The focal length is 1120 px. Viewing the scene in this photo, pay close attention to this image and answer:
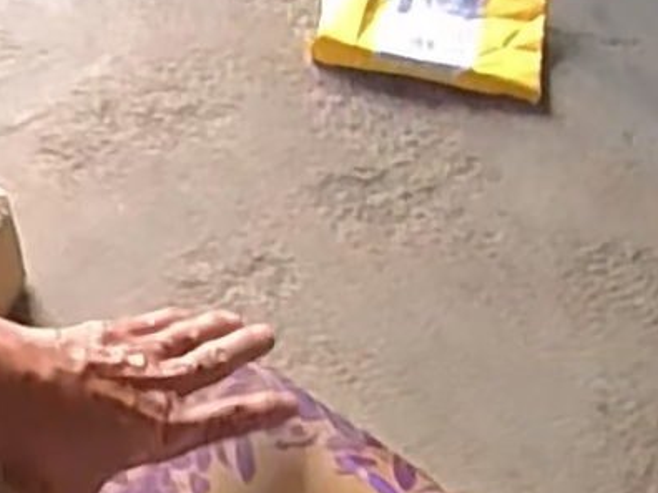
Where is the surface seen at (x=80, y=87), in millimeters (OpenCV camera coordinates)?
(-184, -118, 815)

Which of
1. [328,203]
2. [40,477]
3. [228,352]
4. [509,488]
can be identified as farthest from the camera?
[328,203]

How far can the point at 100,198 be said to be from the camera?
77.1 centimetres

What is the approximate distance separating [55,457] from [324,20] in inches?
18.31

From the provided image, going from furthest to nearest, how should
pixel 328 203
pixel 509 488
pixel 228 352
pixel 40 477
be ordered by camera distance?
pixel 328 203 > pixel 509 488 > pixel 228 352 > pixel 40 477

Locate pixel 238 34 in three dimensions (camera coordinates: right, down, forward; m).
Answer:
(-0.070, -0.165, 0.856)

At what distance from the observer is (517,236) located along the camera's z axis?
2.560 feet

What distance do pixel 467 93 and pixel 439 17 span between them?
79 millimetres

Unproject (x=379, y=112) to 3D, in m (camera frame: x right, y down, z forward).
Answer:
(0.037, -0.100, 0.827)

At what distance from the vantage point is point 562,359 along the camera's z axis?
2.391 ft

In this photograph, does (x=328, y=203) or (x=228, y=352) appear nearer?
(x=228, y=352)

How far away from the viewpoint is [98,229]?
2.477 feet

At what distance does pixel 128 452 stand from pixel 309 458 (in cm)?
13.7

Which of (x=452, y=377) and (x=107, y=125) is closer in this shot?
(x=452, y=377)

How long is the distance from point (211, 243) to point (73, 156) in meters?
0.123

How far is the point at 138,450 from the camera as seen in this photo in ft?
1.713

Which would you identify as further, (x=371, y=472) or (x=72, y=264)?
(x=72, y=264)

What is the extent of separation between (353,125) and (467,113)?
0.086 m

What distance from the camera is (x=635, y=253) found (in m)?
0.779

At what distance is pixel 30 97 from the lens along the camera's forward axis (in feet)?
2.642

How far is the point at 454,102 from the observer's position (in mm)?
836

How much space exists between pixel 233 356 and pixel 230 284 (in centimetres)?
14.7

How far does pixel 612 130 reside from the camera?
83.8 cm
